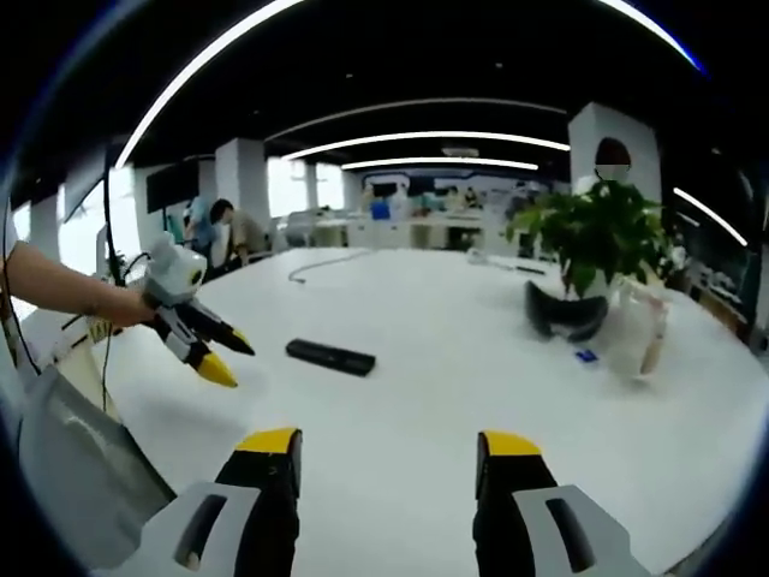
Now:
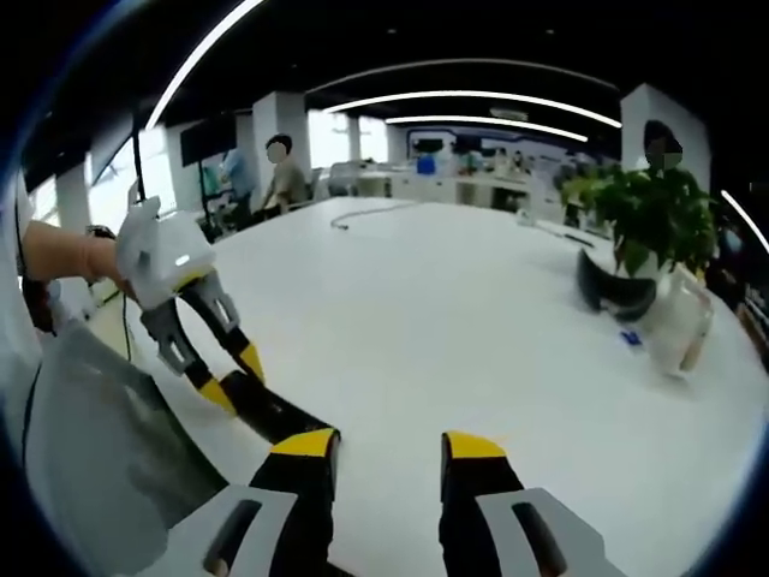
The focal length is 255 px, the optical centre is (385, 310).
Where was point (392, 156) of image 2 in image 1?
[348, 203]
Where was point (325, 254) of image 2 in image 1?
[284, 307]
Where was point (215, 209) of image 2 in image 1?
hidden
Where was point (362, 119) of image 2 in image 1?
[319, 166]
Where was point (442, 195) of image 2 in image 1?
[397, 240]
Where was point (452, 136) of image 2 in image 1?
[405, 179]
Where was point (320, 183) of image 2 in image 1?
[278, 232]
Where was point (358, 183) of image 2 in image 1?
[315, 232]
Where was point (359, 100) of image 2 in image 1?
[317, 146]
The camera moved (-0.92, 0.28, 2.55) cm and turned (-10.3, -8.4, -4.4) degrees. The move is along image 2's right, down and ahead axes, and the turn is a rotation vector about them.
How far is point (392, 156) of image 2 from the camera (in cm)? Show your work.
Match in image 1: (348, 203)
Lens distortion: too large to triangulate
Depth by eye ≈ 494.9 cm
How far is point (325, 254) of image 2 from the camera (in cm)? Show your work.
Match in image 1: (284, 307)
Lens distortion: small
With the camera's turn undone = (284, 307) rotated by (10.3, 8.4, 4.4) degrees = (326, 256)
Parallax in y = 256 − 254 = 2 px, too small to triangulate
Depth by eye ≈ 56.5 cm
